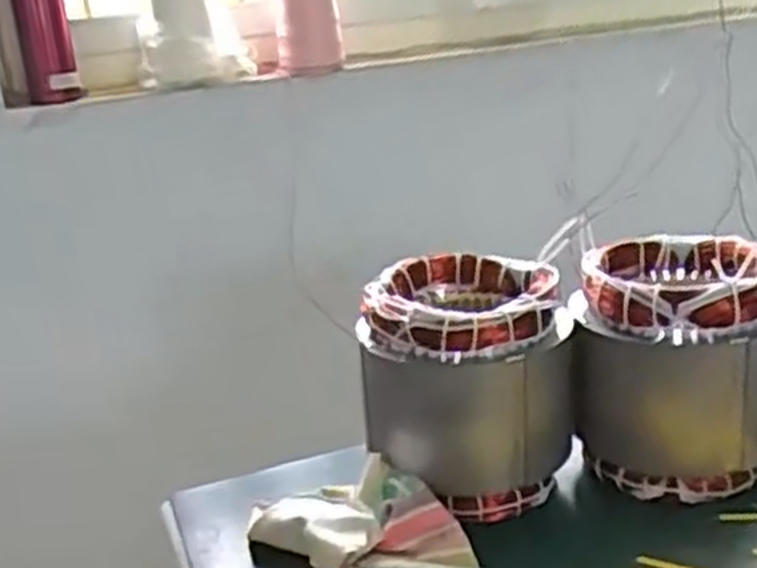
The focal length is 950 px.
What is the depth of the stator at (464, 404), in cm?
71.6
